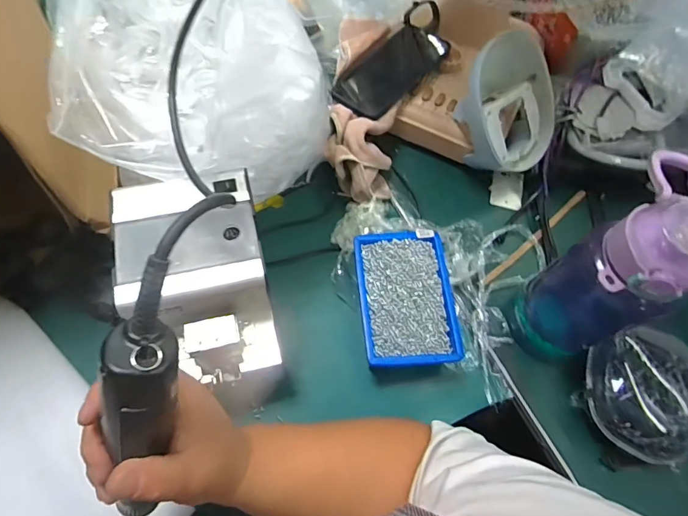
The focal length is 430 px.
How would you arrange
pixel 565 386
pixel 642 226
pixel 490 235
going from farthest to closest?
pixel 490 235
pixel 565 386
pixel 642 226

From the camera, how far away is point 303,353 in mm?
483

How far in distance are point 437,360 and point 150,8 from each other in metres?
0.450

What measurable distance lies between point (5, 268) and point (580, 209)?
0.700 meters

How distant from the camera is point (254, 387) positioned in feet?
1.477

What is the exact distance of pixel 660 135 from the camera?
57.9 centimetres

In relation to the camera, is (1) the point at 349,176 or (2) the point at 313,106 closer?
(2) the point at 313,106

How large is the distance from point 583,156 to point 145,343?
1.850 feet

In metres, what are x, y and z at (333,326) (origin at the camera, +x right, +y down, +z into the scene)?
(-0.013, 0.079, 0.499)

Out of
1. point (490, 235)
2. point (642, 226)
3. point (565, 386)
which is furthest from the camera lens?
point (490, 235)

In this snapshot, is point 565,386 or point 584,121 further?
point 584,121

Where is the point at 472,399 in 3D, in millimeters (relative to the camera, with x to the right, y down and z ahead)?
(136, 152, 471)

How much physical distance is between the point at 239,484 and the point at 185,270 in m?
0.173

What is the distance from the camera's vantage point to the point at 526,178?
59.9cm

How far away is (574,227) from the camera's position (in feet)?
1.957

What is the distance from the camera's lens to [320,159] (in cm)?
55.7

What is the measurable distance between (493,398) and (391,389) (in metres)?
0.107

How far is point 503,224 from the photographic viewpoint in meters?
0.584

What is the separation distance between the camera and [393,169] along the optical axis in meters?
0.595

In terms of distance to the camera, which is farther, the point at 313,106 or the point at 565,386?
the point at 565,386

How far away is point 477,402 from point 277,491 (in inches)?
9.62

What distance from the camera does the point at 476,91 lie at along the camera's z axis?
499 millimetres

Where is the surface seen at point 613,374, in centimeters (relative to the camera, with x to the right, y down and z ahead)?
(28.8, 12.5, 48.0)
